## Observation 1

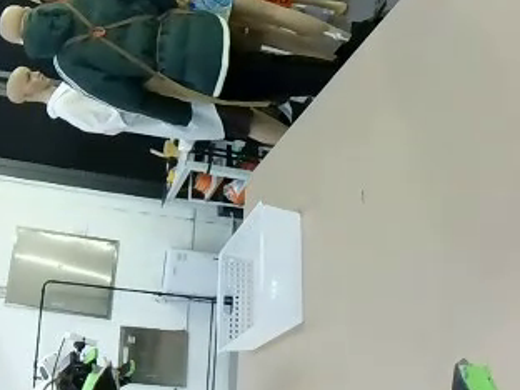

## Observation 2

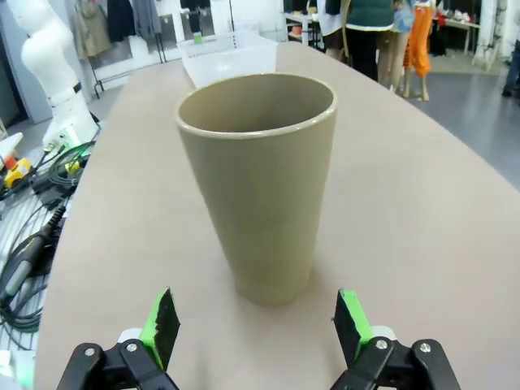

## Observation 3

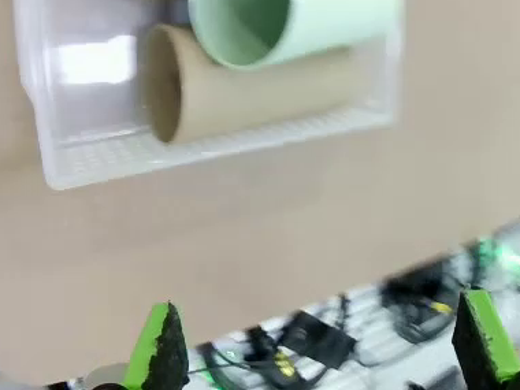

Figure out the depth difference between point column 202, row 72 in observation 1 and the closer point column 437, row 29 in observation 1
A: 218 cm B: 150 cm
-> B
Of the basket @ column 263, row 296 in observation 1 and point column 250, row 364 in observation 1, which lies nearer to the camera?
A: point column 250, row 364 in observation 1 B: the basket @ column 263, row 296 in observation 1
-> B
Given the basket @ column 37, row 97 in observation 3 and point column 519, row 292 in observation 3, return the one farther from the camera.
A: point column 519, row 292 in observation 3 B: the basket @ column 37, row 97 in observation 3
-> A
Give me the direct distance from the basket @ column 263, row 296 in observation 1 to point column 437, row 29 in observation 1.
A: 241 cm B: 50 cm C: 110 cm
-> B
